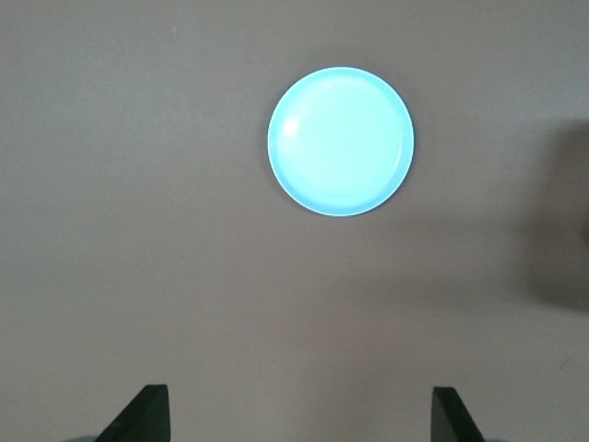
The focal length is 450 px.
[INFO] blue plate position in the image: (x=341, y=142)
